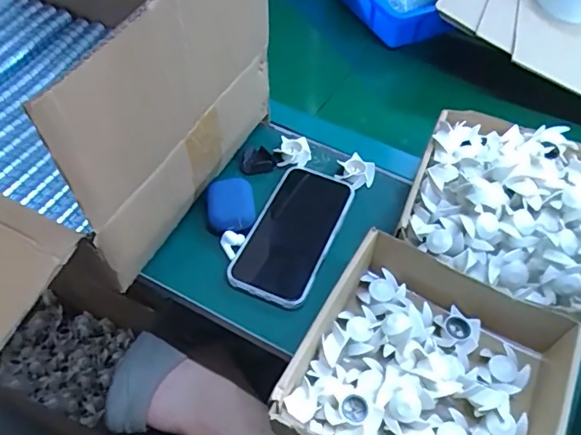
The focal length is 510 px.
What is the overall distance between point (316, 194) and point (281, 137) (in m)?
0.098

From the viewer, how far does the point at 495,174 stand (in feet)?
1.630

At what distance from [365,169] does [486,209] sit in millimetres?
158

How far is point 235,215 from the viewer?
1.762 feet

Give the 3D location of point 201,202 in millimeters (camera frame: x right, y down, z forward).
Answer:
(-97, -17, 560)

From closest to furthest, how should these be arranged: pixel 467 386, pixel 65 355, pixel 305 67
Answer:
pixel 467 386, pixel 65 355, pixel 305 67

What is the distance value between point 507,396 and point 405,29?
57.9cm

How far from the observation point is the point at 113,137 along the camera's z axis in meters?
0.405

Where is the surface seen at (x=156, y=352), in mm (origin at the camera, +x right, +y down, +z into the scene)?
(-150, 151, 574)

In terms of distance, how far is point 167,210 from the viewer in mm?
491

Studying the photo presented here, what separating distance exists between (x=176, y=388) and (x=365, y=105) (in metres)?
0.576

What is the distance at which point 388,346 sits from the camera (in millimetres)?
445

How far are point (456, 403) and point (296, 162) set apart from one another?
0.313m

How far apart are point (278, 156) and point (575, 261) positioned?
1.077 feet

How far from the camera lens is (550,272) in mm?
458

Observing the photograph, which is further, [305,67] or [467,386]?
[305,67]

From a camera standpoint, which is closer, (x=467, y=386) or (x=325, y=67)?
(x=467, y=386)

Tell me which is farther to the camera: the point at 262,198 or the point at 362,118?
the point at 362,118

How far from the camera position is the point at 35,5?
2.148ft

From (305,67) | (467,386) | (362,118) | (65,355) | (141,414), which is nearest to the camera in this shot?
(467,386)

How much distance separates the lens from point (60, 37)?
624 mm

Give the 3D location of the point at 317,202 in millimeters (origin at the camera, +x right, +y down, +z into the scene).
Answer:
(30, -16, 560)

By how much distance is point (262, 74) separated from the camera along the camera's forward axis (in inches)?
21.98
